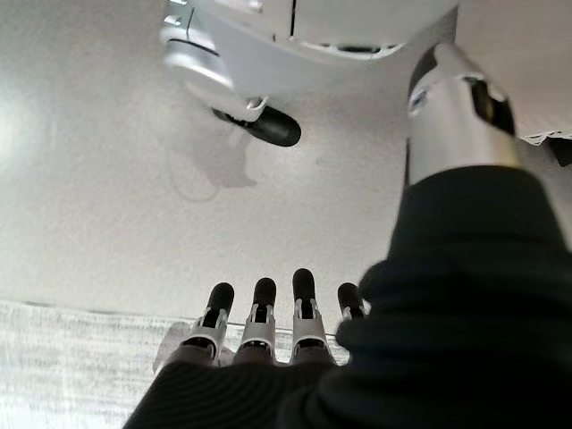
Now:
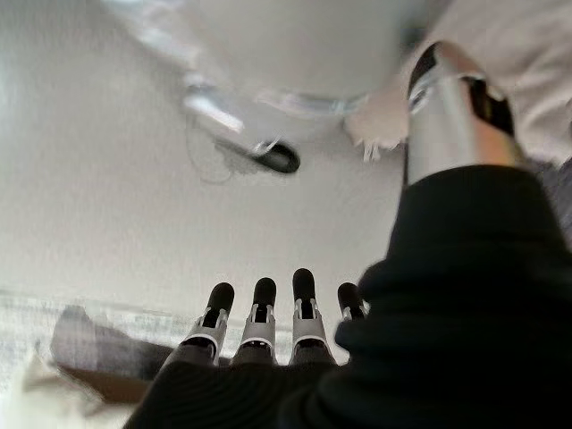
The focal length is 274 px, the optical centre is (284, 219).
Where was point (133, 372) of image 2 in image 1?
hidden
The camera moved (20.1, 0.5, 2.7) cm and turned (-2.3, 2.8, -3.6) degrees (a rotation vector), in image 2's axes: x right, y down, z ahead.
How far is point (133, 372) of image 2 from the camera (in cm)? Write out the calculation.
In image 1: hidden, so can't triangulate
Estimated depth ≈ 74.3 cm
